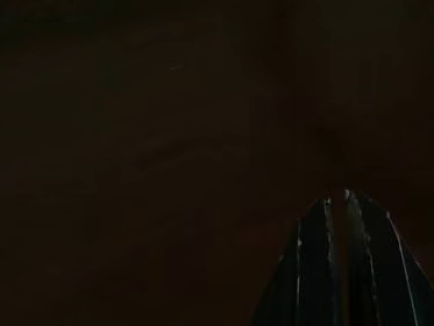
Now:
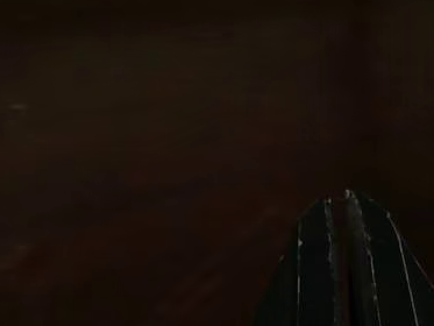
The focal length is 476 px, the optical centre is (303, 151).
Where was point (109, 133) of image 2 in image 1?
[84, 324]
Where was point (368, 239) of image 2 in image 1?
on the gripper
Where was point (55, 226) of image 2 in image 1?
out of view
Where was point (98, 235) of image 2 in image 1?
out of view
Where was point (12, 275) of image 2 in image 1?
out of view
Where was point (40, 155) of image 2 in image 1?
out of view
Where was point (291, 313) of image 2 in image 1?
on the gripper
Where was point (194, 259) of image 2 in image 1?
out of view
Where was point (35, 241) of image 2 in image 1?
out of view
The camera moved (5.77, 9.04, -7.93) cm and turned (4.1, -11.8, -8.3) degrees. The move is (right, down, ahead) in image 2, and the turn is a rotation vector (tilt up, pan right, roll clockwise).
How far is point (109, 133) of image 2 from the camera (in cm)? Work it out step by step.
Match in image 1: (84, 324)
Lens distortion: small
Without the rotation = (84, 324) rotated by (-4.1, 11.8, 8.3) degrees = (166, 324)
Shift in y = 324 - 133 = 191 px
Pixels from centre = 324 - 151 = 173 px
Depth = (focal length · move down - pixels from centre · move ahead) / shift = (476 · 9.04 - 173 · (-7.93)) / 191 = (4303.04 - (-1371.89)) / 191 = 5674.93 / 191 = 29.7 cm
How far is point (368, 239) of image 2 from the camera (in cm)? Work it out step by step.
Match in image 1: it moves with the camera, so can't triangulate
Depth by eye ≈ 8.6 cm
